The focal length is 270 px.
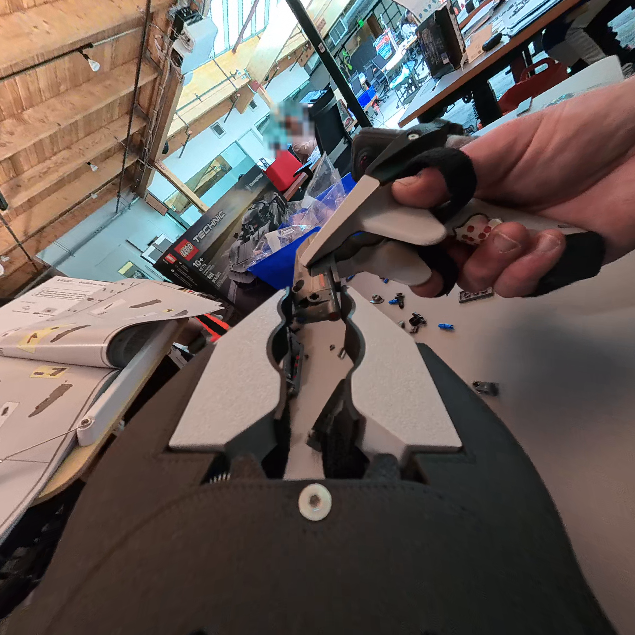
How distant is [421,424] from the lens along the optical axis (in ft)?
0.220

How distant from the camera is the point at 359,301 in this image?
0.388 ft

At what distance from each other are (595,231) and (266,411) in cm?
18.8

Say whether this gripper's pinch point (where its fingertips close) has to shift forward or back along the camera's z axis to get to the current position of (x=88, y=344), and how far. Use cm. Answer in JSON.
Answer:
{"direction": "forward", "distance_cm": 18.4}

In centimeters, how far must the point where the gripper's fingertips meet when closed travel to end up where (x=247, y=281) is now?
58.2

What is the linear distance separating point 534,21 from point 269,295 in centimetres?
145.1

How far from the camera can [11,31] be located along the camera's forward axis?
98.03 inches

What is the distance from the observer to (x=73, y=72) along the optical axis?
343.2cm

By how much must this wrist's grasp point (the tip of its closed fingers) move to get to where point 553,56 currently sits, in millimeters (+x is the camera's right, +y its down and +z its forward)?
(1160, -1264, 1156)

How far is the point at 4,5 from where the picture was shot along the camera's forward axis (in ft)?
7.951

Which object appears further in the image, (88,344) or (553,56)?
(553,56)

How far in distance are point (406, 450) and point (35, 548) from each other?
2.185 m

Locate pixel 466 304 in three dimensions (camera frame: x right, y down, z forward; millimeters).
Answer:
(159, -14, 283)

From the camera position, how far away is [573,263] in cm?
14.3

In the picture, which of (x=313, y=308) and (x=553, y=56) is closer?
(x=313, y=308)

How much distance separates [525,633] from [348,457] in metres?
0.212

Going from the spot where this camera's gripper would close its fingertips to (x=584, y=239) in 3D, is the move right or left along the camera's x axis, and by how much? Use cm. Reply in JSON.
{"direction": "right", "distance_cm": 13.9}

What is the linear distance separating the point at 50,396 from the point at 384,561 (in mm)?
433

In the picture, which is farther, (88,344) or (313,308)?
(88,344)

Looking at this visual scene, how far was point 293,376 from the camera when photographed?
1.294ft

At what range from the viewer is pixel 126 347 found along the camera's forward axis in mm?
377

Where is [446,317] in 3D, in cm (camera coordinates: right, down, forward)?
(14.1, 0.0, 29.1)

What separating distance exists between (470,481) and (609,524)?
0.515 ft

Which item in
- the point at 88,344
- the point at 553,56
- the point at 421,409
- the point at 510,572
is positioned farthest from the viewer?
the point at 553,56

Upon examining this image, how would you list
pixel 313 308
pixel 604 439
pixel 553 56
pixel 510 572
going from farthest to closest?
pixel 553 56 > pixel 604 439 > pixel 313 308 > pixel 510 572

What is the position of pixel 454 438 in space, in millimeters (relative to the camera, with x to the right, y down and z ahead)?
(33, 29, 64)

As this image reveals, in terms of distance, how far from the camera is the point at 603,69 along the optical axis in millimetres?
389
